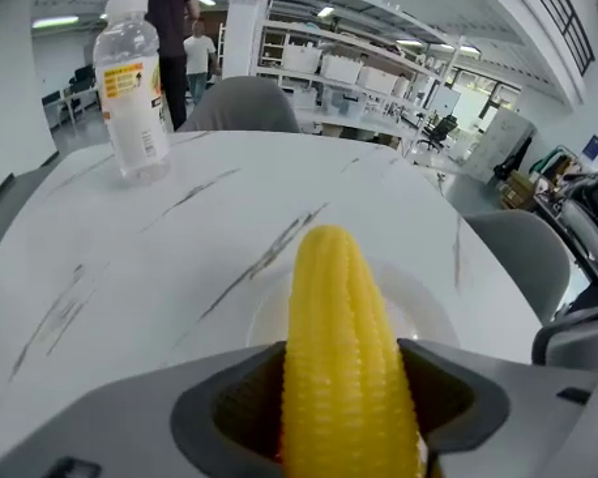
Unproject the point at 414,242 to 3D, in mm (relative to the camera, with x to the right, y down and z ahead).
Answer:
(128, 3, 196)

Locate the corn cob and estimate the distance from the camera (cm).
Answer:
(347,406), 5.9 cm

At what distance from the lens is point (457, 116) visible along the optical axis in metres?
3.281

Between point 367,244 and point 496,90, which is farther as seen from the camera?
point 496,90

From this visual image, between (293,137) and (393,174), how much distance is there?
192mm

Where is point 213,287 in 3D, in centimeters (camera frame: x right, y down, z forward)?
(-6.3, 3.5, 14.1)

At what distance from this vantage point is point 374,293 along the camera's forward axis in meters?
0.098

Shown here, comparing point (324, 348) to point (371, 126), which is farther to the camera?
point (371, 126)

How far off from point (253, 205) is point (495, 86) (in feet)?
18.582

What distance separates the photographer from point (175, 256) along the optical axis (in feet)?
0.509

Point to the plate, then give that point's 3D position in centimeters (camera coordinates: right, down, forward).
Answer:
(424, 303), at (10.8, 5.7, 14.4)

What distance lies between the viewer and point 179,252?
0.158 m

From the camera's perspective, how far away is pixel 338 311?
8.9 cm

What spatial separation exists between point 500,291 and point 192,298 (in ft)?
1.033

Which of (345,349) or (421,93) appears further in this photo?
(421,93)

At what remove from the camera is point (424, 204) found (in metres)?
0.255

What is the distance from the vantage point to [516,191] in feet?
6.184

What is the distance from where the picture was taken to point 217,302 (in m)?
0.134

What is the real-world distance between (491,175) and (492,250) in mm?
4358
